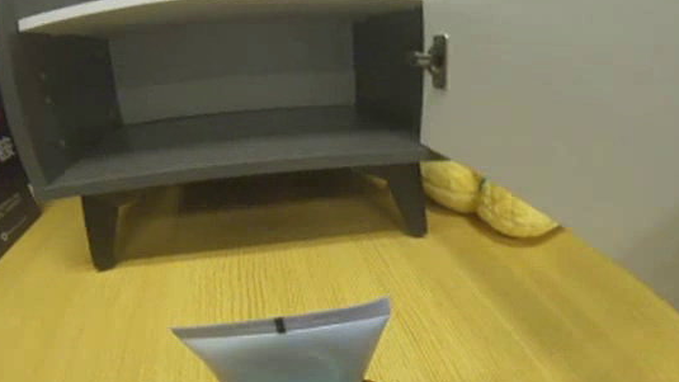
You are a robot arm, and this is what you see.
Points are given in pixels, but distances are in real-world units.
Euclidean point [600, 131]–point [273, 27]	0.600 meters
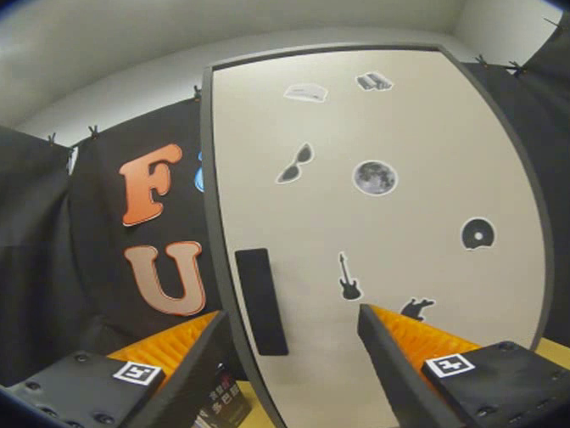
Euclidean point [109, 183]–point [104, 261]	0.346 meters
